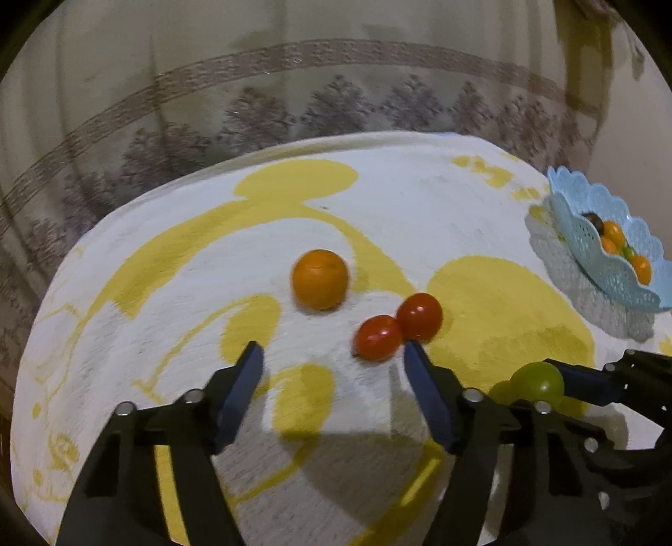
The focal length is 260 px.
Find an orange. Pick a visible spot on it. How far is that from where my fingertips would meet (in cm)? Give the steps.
Where the fingertips would meet: pixel (332, 344), depth ≈ 13.1 cm
Orange: pixel (320, 279), depth ≈ 15.8 cm
Ahead = object depth - fingertip depth = 15.8 - 13.1 = 2.7 cm
Right of the fingertips ≈ -0.7 cm
Down from the fingertips ≈ -3.3 cm
Distance = √(ahead² + right² + down²) = √(2.7² + (-0.7)² + (-3.3)²) = 4.3 cm
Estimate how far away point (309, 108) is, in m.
0.381
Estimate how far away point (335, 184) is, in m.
0.284
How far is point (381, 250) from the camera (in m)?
0.207
